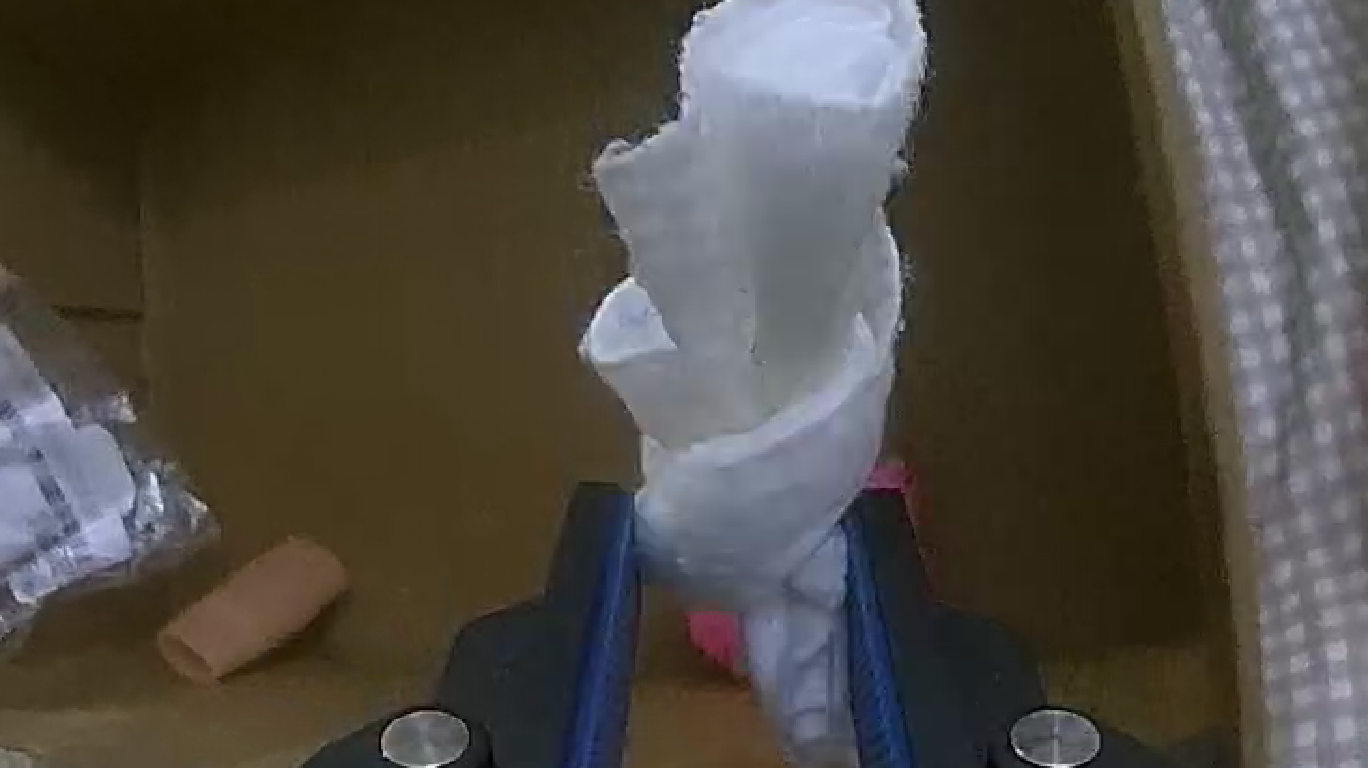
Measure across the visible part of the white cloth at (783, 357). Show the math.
Real size: about 3.0 cm
Edge pixels: (586, 338), (892, 368)
Size in pixels = sqrt((892 - 586)^2 + (368 - 338)^2) = 307 px
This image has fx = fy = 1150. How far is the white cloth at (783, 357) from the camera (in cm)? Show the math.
Distance from the camera = focal length * real size / size in pixels = 1150 * 3.0 / 307 = 11.2 cm
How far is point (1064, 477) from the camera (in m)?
0.209
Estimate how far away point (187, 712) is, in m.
0.206
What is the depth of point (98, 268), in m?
0.295
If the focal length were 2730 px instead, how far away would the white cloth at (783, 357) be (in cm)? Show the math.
Distance from the camera = focal length * real size / size in pixels = 2730 * 3.0 / 307 = 26.7 cm
